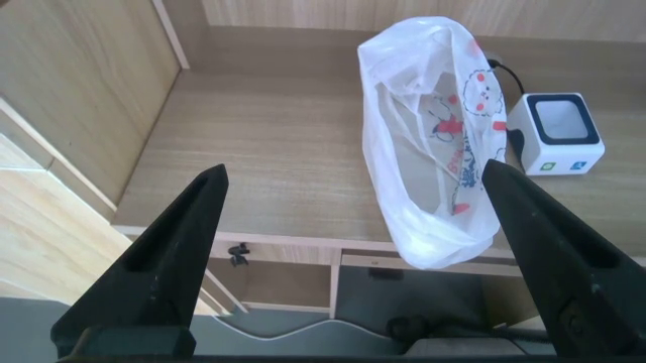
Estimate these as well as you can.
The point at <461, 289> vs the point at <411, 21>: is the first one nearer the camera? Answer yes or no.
No
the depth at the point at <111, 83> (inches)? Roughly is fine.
Approx. 18 inches
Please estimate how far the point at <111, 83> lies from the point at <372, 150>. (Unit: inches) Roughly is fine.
Approx. 14 inches
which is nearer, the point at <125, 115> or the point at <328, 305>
The point at <125, 115>
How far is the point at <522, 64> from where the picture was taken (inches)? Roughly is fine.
Approx. 25 inches
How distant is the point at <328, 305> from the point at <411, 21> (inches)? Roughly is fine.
Approx. 30 inches
